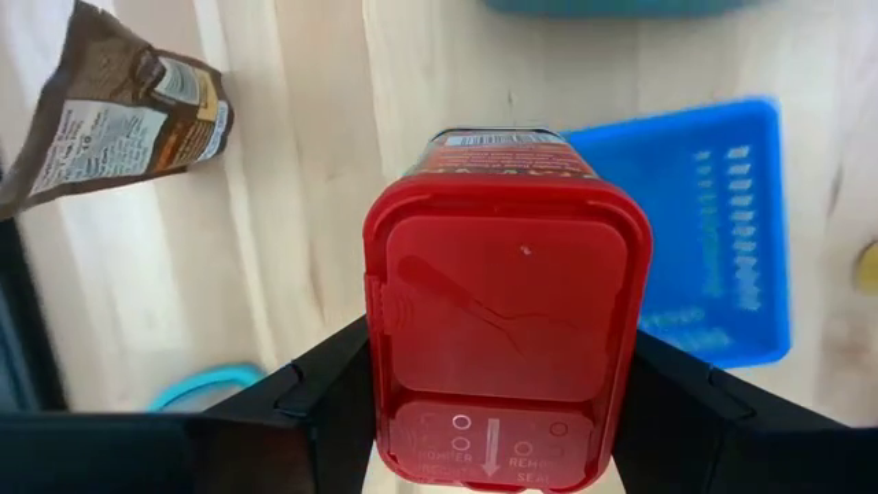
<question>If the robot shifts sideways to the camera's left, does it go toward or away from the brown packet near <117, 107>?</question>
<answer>toward</answer>
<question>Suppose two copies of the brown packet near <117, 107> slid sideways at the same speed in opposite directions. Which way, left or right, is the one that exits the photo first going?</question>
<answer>left</answer>
